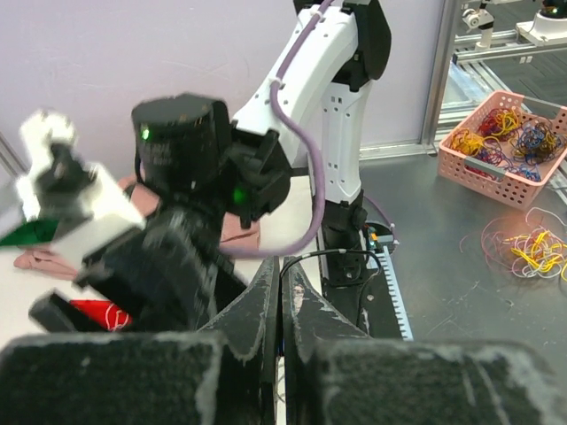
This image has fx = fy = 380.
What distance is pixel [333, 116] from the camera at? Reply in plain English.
From the viewpoint of this photo, pixel [333, 116] is 53.2 centimetres away.

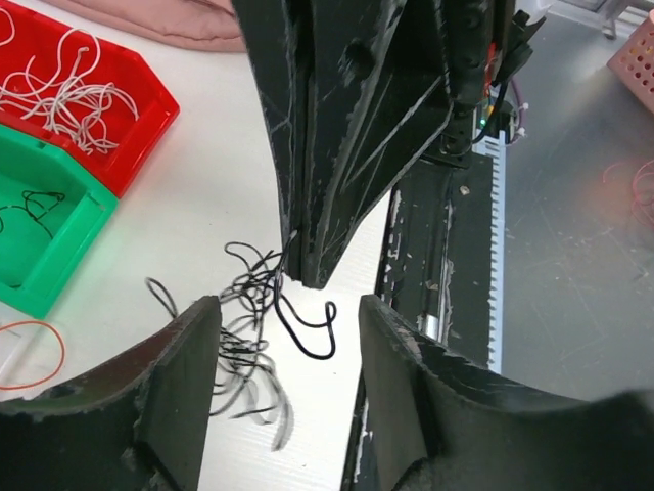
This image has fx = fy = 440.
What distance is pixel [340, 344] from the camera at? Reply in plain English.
From the viewpoint of this photo, pixel [340, 344] is 40.7 centimetres away.

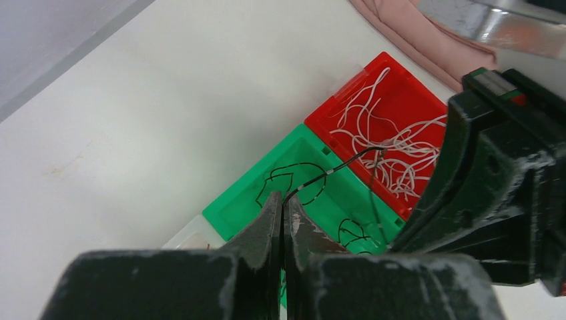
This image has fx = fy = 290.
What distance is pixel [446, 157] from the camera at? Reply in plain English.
From the viewpoint of this photo, pixel [446, 157] is 13.9 centimetres away.

